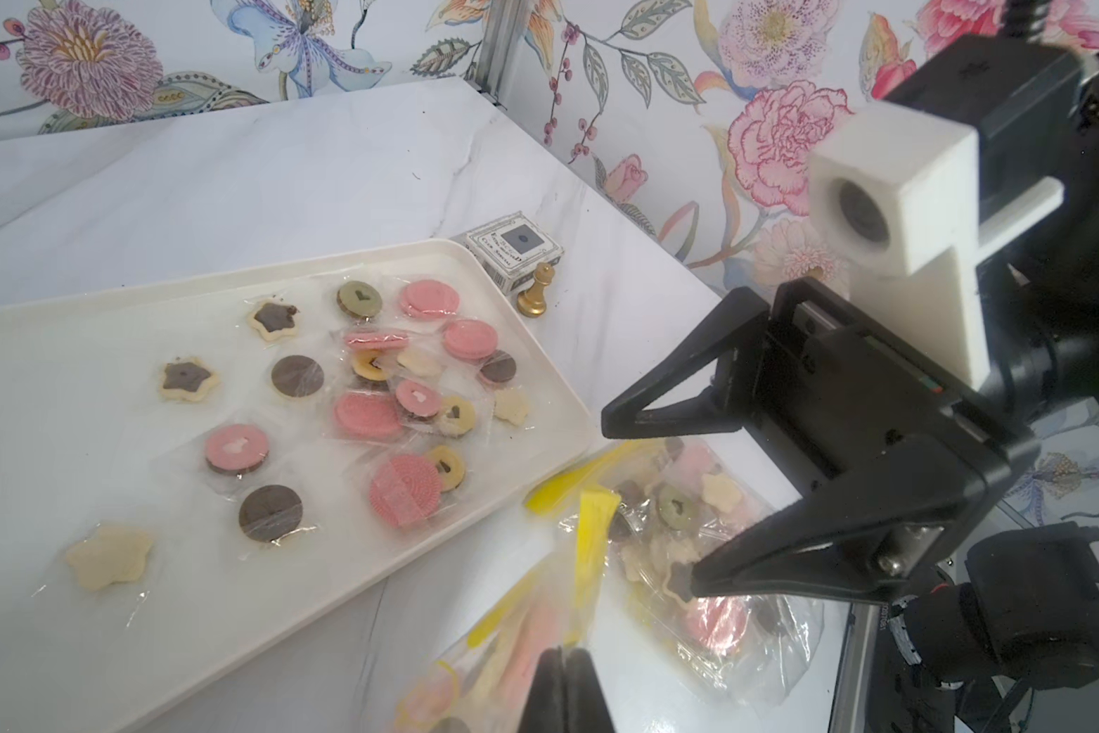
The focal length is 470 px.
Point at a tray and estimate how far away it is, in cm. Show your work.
Location: (28, 385)
Edge pixels: (49, 301), (259, 651)
Apparent size = √((259 - 49)² + (651 - 301)²) = 408 px
Real size ≈ 22.6 cm
Depth = focal length · real size / apparent size = 470 · 22.6 / 408 = 26.0 cm
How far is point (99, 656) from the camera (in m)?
0.212
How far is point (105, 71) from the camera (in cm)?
37.6
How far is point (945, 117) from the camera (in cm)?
10.2
